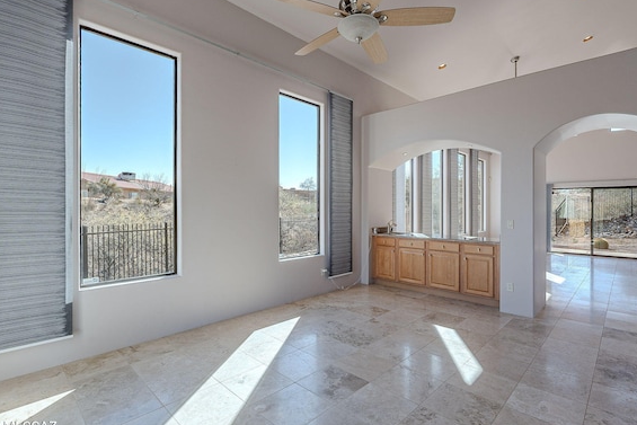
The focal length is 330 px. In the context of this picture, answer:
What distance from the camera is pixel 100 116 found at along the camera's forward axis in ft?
10.2

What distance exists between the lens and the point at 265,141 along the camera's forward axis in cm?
439

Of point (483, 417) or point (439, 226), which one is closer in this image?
point (483, 417)

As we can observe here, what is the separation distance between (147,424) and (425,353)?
7.65 feet

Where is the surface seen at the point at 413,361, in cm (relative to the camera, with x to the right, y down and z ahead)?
(85, 133, 295)

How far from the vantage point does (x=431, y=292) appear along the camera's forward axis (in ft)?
17.4

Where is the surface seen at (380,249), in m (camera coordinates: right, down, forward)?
(1.11, 0.66, 5.88)

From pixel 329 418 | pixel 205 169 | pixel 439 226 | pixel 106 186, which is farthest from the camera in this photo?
pixel 439 226

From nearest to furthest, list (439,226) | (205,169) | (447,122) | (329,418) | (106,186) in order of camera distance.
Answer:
1. (329,418)
2. (106,186)
3. (205,169)
4. (447,122)
5. (439,226)

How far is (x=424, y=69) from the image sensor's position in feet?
19.7

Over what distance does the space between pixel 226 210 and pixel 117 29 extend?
6.85 feet

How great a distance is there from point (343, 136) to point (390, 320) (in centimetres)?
301

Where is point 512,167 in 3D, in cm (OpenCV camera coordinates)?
(250, -58, 421)

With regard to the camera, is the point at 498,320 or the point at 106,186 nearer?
the point at 106,186

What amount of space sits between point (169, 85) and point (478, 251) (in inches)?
179

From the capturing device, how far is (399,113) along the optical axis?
17.6 ft

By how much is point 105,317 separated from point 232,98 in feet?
8.94

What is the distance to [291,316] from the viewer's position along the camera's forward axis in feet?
13.6

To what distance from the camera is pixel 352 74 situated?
568 cm

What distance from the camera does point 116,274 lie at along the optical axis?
3.24m

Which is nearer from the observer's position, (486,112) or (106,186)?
(106,186)

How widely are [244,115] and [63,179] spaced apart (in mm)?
2047

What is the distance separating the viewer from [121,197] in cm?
328
